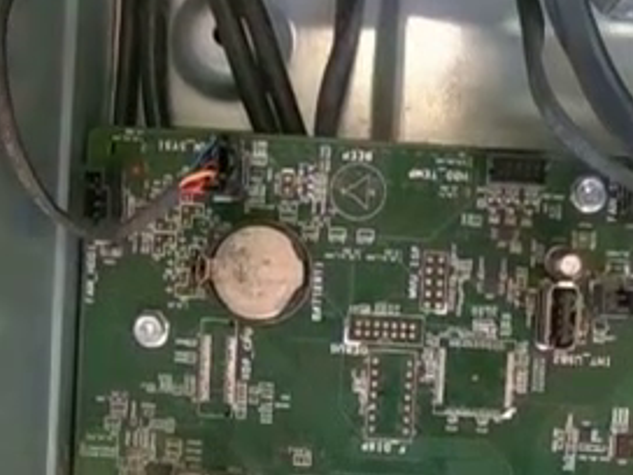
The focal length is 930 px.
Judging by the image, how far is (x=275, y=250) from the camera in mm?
200

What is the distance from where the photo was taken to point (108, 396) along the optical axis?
20.9 centimetres

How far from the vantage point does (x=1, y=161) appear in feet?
0.583

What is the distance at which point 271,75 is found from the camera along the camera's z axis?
0.716ft

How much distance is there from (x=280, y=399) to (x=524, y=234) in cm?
6.5

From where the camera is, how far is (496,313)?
0.658 ft

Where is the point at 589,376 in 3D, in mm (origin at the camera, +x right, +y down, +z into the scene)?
(60, 30, 198)

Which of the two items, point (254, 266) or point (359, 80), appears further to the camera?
point (359, 80)

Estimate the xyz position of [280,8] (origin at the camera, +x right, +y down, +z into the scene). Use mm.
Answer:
(-8, -54, 226)

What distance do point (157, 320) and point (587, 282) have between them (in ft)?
0.310

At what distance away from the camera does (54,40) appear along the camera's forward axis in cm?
19.9

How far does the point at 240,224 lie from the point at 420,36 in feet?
0.203

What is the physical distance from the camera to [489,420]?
20.0 centimetres

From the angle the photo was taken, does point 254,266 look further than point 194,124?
No

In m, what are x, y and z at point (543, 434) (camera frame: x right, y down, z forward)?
(0.050, 0.043, 0.198)

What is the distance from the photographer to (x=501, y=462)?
0.653 feet

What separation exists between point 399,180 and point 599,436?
72 millimetres

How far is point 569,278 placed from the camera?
0.190 metres

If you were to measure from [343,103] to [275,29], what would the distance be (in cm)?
2.4

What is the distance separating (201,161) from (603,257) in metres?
0.088
